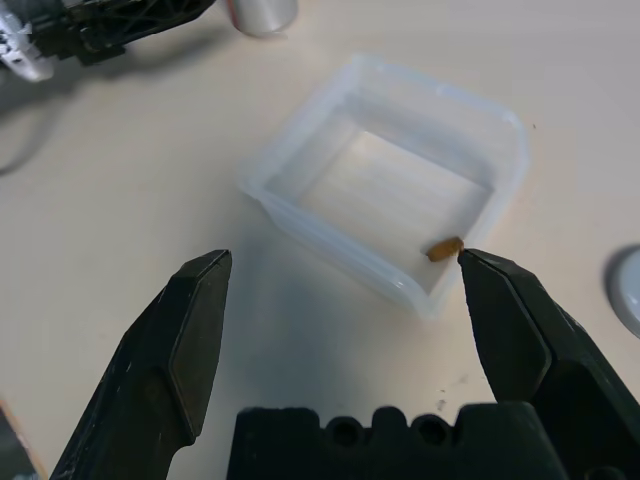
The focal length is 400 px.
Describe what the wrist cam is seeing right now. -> Two black gripper fingers are open over a pale tabletop with a translucent plastic container holding a small brown object, with a silver cylindrical item and part of a black mechanism near the top edge.
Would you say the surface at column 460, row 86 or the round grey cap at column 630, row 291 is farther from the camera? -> the surface at column 460, row 86
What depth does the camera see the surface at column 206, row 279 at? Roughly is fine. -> ~100 mm
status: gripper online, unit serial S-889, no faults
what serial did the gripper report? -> The gripper reported serial S-889.
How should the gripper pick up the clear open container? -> Pinch one of its thin side walls gently so the plastic doesn't flex or tip.
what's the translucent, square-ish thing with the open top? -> A plastic container
